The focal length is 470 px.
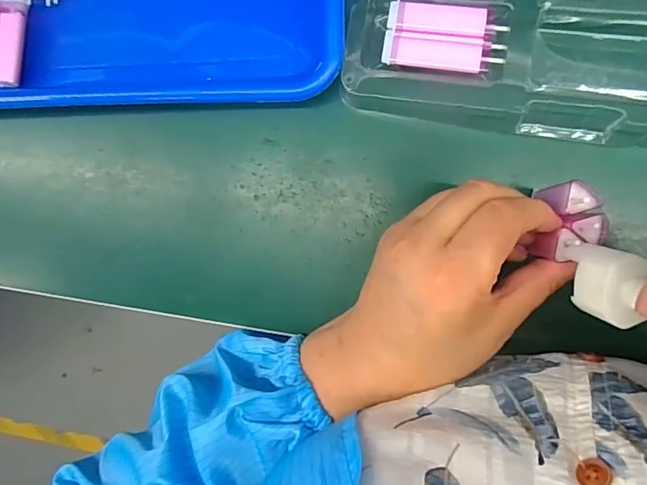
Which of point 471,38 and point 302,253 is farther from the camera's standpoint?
point 302,253

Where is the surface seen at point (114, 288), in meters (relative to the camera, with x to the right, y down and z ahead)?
(-0.146, 0.031, 0.328)

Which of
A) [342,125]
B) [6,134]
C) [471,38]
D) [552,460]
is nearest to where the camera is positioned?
[552,460]

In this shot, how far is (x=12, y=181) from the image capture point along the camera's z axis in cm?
34.4

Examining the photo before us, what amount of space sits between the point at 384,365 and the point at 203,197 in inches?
6.62

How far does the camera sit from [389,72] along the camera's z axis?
27.4 centimetres

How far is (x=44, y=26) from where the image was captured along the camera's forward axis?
1.052 feet

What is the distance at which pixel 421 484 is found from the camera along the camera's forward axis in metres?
0.185

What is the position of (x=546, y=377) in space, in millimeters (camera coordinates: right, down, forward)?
(107, 64, 234)

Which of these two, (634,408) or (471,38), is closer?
(634,408)

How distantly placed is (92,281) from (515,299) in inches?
10.79

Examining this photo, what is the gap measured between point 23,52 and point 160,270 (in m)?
0.189

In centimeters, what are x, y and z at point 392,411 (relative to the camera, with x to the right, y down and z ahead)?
(3.2, 7.8, 22.8)

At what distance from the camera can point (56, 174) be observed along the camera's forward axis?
0.339 m

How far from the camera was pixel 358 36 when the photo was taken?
27.1cm

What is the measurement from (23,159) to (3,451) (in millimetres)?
1657

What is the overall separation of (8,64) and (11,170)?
78 mm

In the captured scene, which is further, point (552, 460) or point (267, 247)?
point (267, 247)

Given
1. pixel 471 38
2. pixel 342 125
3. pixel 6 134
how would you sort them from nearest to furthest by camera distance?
pixel 471 38, pixel 342 125, pixel 6 134

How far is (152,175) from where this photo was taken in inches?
12.85

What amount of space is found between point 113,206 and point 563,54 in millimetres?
318

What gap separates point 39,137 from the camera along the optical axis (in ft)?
1.111

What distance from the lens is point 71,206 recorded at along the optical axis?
335 millimetres
